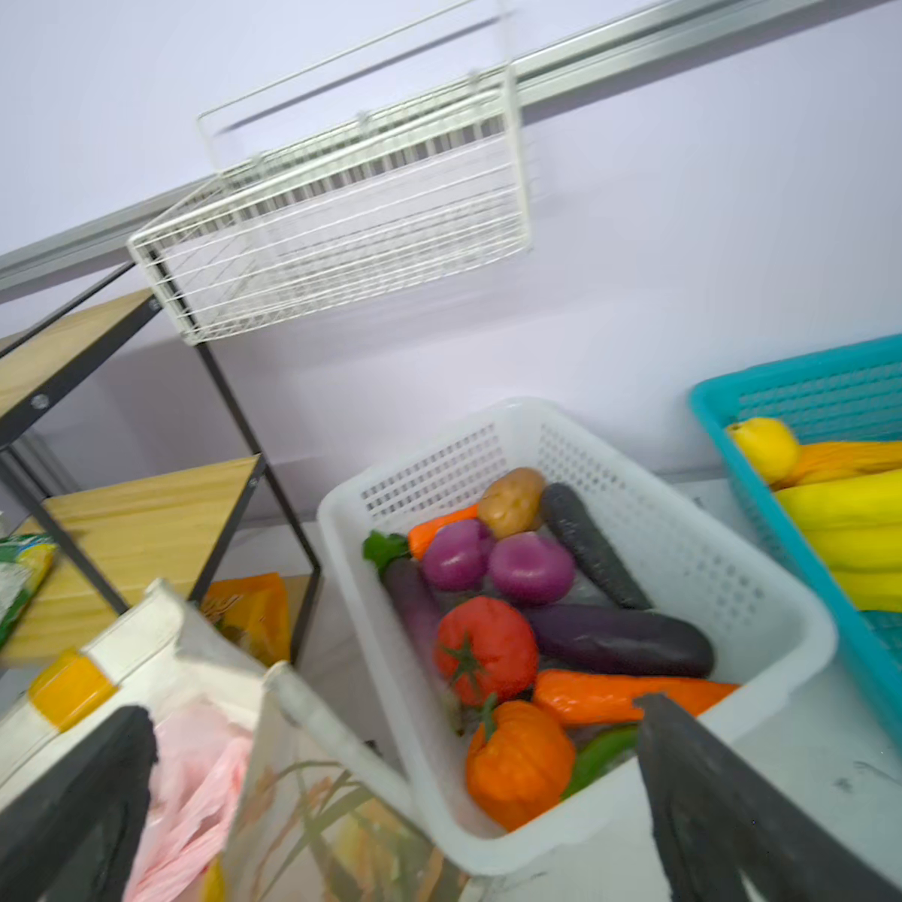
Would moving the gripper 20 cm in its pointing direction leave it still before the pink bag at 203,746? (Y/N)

N

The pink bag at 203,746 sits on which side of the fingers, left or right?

left

